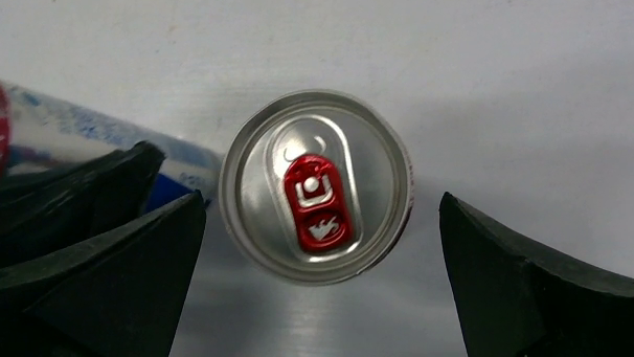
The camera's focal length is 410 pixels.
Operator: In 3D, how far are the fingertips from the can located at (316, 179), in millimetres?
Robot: I'd put it at 42 mm.
